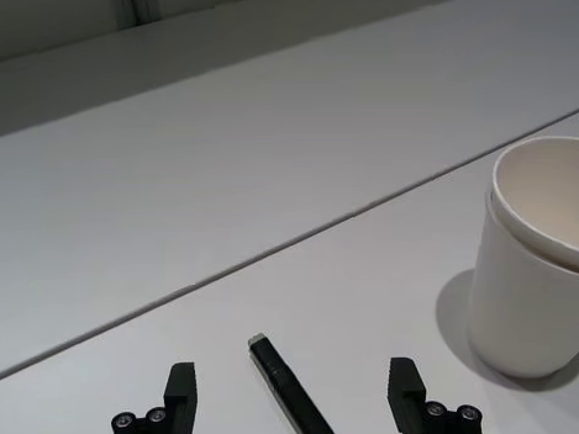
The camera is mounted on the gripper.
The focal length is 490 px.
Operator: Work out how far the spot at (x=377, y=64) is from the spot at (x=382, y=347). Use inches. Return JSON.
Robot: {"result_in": 14.1}
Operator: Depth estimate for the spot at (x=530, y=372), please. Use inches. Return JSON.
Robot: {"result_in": 10.8}
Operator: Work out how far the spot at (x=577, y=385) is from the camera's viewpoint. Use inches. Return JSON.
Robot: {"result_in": 11.0}
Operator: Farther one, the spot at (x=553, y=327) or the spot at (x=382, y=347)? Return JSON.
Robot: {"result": "spot at (x=382, y=347)"}
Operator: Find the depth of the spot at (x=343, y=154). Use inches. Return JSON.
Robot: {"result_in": 16.8}
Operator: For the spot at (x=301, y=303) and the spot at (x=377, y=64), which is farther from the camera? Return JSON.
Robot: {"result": "spot at (x=377, y=64)"}
